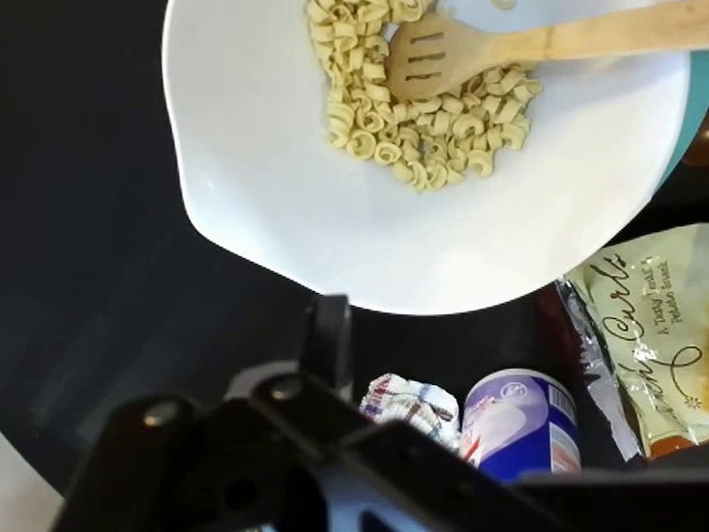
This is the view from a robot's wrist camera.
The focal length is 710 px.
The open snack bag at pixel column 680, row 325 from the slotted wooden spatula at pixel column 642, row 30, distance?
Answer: About 28.2cm
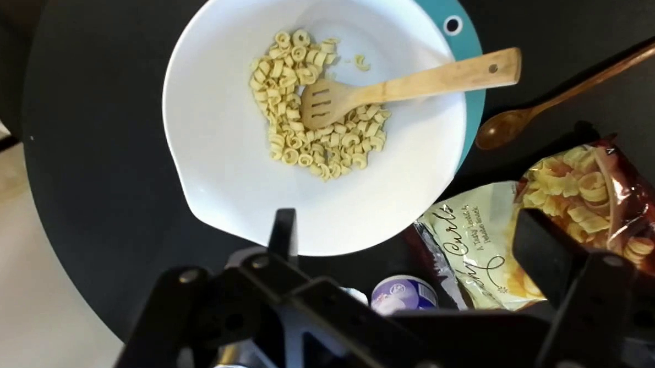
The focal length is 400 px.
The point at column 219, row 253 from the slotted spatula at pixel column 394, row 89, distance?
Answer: About 44.2cm
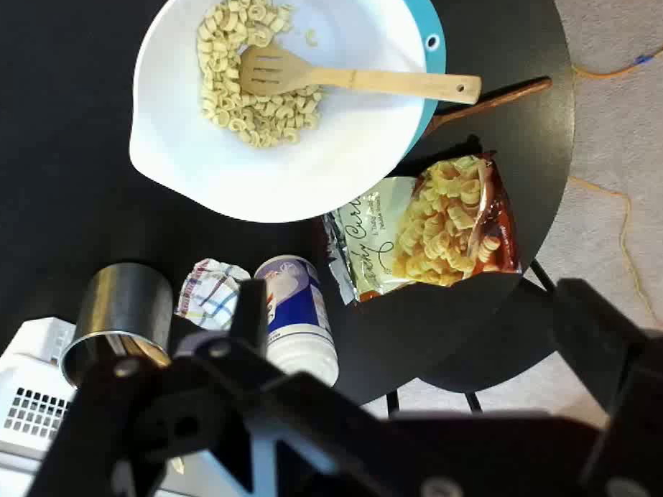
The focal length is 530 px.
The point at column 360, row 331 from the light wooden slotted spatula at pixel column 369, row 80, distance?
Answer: About 53.5cm
